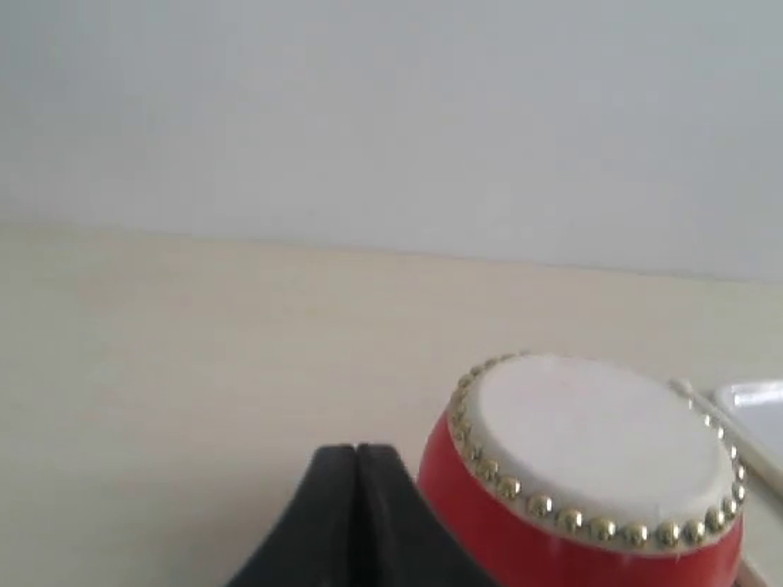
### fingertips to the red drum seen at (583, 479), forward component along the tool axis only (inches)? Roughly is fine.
It's 5 inches.

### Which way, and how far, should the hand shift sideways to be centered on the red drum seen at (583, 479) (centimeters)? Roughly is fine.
Something like 8 centimeters to the right.

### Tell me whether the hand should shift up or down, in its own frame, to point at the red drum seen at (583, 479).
Move the gripper down.

